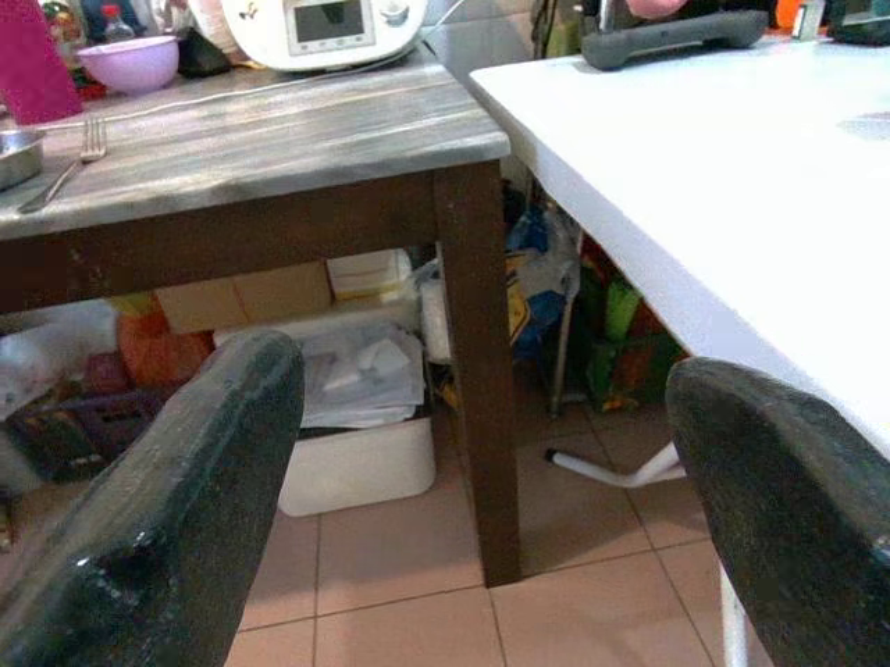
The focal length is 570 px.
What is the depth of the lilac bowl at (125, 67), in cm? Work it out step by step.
Real size ≈ 12.1 cm
Opposite edges: (91, 74), (177, 59)
Size in pixels = √((177 - 91)² + (74 - 59)²) = 87 px
Distance from the camera = focal length × real size / size in pixels = 570 × 12.1 / 87 = 79.3 cm
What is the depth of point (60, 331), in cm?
116.8
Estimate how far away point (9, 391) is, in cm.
107.5
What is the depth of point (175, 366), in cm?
112.2
